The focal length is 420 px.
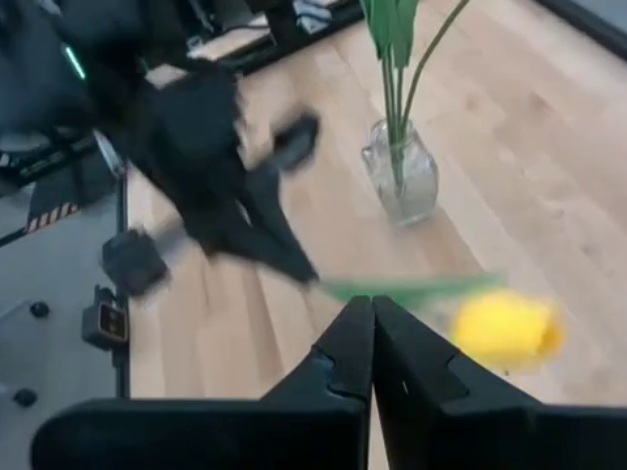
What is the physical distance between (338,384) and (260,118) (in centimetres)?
68.1

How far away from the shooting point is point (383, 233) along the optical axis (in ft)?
1.639

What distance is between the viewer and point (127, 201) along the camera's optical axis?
0.697 metres

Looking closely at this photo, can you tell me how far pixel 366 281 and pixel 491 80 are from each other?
343 millimetres

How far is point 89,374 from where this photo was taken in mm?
1606

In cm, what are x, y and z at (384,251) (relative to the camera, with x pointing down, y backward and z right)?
(1.9, -48.4, 8.2)

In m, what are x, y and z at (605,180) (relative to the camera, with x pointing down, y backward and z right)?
(-0.058, -0.438, 0.315)

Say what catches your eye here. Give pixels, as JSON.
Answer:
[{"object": "yellow tulip", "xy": [508, 327]}, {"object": "clear glass vase", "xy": [400, 170]}]

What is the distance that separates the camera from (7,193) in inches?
32.33

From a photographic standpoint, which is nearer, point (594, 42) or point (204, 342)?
point (204, 342)

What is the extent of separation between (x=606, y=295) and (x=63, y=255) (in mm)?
2216

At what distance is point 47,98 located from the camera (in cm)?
23.5

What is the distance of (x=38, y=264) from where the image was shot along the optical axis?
207.0 centimetres

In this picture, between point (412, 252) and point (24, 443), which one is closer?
point (412, 252)

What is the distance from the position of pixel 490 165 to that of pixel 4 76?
0.463 metres

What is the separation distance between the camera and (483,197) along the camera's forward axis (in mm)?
478

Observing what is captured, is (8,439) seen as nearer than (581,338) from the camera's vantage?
No

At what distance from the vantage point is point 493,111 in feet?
1.785
